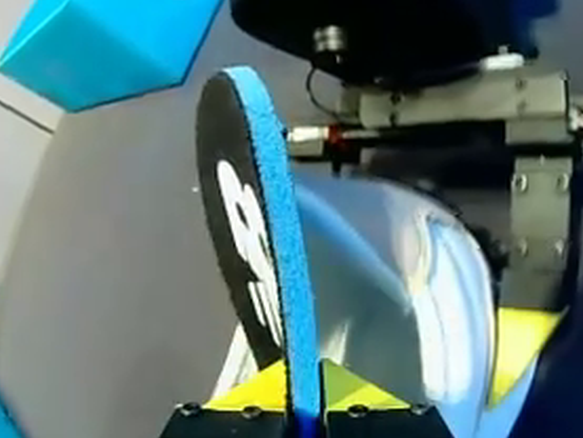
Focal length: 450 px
camera depth of the surface at x=501, y=232 = 0.19m
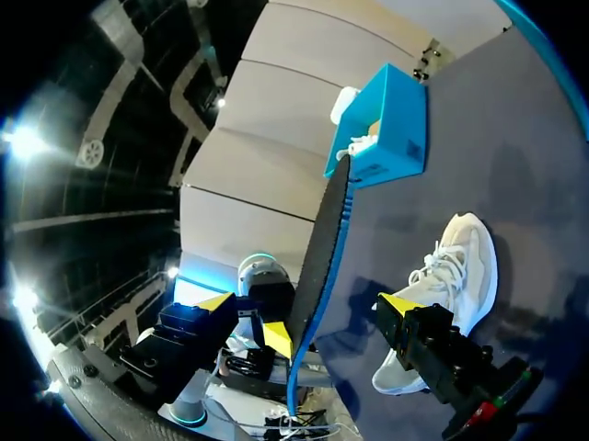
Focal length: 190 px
camera depth of the surface at x=321, y=143 = 1.86m
